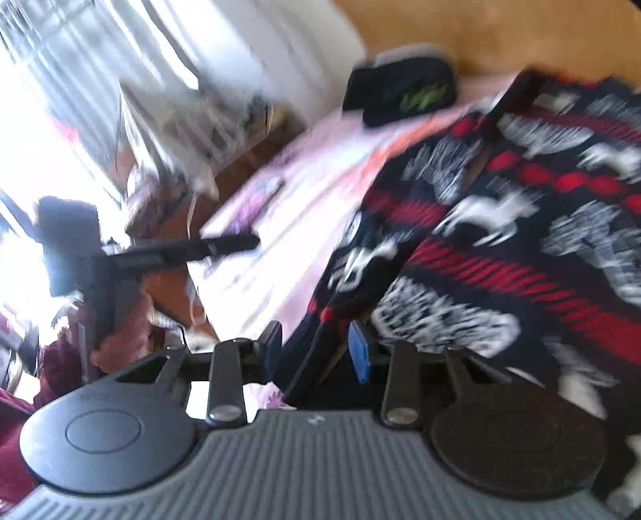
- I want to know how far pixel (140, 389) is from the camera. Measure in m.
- About 0.060 m
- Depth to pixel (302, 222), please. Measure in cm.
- About 34.8 cm
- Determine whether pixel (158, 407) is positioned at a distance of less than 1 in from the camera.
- No
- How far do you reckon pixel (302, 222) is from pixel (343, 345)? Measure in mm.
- About 197 mm
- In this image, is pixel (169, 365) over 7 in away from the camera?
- No
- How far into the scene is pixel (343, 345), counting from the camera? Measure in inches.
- About 7.4 in
